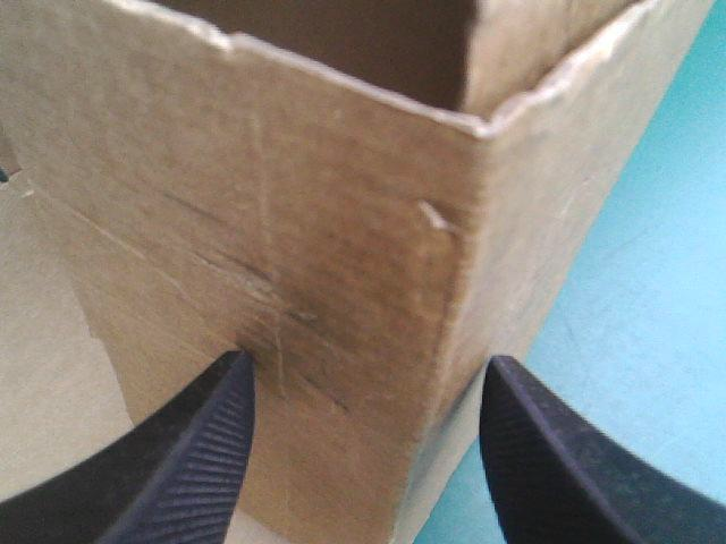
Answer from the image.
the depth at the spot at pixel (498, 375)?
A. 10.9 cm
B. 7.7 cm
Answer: A.
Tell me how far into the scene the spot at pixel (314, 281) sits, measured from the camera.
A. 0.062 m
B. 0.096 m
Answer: B.
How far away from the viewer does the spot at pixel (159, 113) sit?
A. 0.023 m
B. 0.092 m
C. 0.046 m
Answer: B.
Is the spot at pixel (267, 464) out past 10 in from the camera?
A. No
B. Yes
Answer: A.
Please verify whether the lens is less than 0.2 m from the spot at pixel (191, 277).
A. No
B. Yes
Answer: B.
